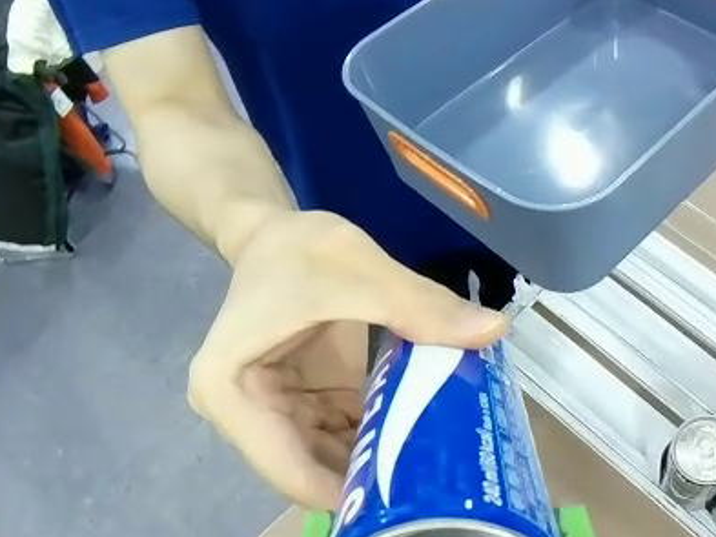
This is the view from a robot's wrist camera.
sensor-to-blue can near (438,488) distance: 12.0cm.
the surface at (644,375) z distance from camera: 55.4cm.
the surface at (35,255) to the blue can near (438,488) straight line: 251.3cm.
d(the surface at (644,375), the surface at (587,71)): 28.2cm.
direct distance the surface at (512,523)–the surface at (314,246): 14.6cm.
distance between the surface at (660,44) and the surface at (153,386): 168.8cm.
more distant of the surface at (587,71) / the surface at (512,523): The surface at (587,71).
